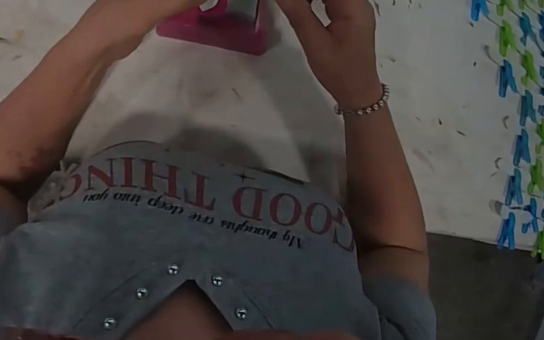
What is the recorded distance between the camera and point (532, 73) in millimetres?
560

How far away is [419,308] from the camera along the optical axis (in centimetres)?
32.0

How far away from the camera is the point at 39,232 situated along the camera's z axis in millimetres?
232

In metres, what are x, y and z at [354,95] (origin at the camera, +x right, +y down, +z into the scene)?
(0.070, -0.059, 0.330)

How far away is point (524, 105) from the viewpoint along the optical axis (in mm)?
559

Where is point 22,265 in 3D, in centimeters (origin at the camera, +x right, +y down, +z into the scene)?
(-14.3, 6.1, 20.5)

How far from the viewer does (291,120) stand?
45.9 cm

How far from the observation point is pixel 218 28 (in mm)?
393

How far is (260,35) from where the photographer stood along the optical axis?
41.3 centimetres

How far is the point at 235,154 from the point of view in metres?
0.43

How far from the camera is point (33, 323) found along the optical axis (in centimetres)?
18.2

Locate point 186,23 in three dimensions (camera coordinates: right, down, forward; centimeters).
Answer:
(-8.0, -14.6, 38.2)
